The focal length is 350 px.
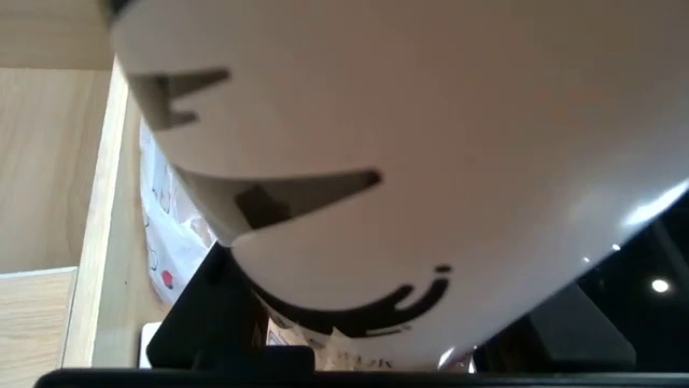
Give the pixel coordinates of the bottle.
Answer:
[432,140]

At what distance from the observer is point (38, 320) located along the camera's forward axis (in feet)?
0.793

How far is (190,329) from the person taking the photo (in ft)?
0.234

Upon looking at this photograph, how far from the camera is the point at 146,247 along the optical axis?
15.37 inches

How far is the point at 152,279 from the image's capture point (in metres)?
0.426

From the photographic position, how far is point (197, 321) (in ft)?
0.239

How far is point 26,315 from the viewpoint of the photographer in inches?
9.52

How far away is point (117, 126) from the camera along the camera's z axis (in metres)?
0.337
